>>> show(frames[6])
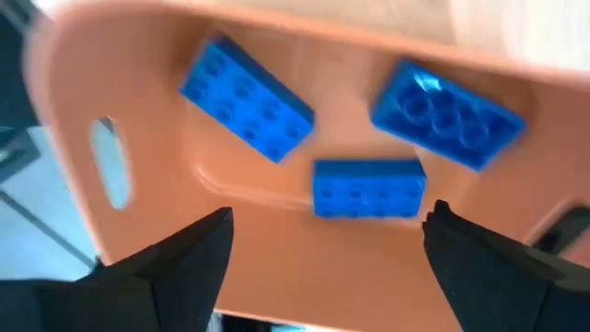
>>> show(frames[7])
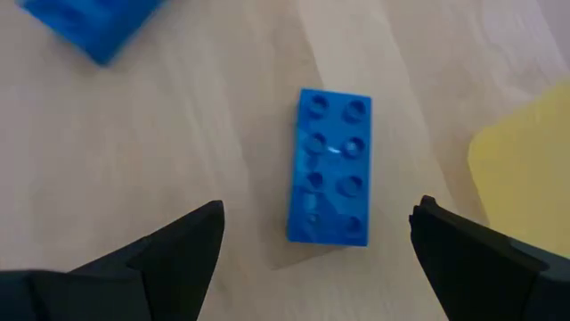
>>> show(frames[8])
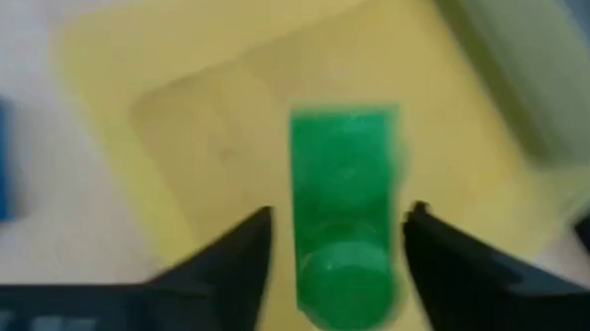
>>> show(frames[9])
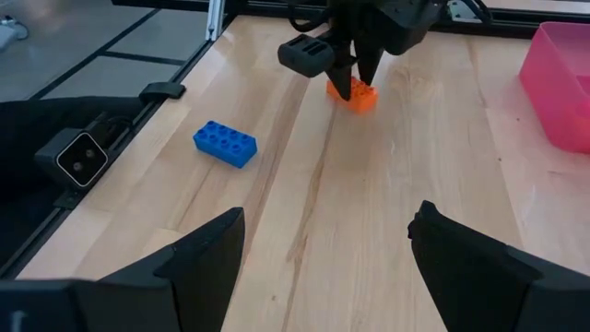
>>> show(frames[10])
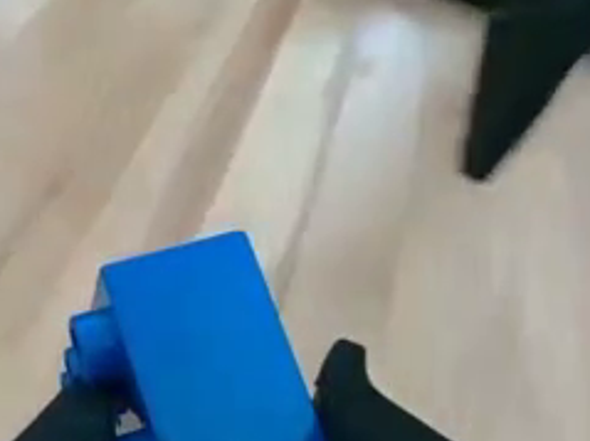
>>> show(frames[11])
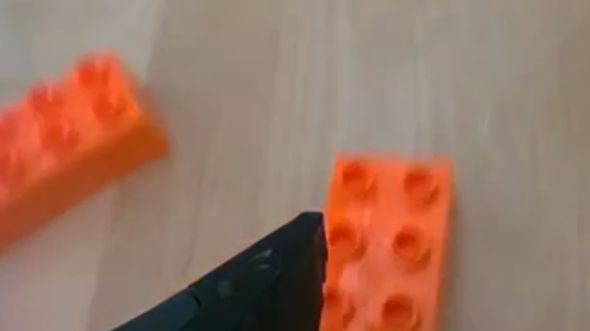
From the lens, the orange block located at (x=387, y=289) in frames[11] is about 13.7 centimetres away.
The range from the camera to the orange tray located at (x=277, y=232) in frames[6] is 19.0 centimetres.
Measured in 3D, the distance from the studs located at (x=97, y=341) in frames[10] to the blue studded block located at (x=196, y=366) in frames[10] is 1.2 centimetres.
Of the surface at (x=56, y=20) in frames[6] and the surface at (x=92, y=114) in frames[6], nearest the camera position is the surface at (x=56, y=20) in frames[6].
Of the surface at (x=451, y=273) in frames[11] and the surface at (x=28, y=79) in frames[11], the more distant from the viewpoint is the surface at (x=28, y=79) in frames[11].
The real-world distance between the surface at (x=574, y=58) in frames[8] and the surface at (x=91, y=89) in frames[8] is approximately 27.7 centimetres.
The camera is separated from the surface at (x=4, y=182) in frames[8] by 16.0 centimetres.
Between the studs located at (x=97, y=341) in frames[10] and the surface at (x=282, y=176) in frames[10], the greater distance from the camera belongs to the surface at (x=282, y=176) in frames[10].
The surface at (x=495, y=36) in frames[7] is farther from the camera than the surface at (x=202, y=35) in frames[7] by 2.1 centimetres.
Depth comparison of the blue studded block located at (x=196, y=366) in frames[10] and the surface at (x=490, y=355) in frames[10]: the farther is the surface at (x=490, y=355) in frames[10].
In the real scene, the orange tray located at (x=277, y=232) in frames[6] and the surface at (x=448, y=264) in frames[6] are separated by 11.7 centimetres, point to point.
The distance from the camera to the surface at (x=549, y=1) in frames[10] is 17.0 centimetres.
